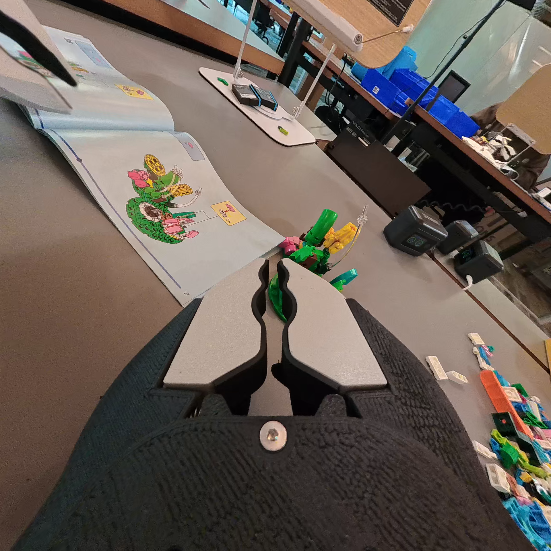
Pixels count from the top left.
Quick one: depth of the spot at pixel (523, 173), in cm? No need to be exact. about 156 cm
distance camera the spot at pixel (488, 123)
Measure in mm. about 1664 mm
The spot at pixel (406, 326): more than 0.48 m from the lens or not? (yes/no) no
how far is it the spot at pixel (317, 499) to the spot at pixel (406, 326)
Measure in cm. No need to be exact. about 28 cm
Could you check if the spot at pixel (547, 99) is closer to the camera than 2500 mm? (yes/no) yes
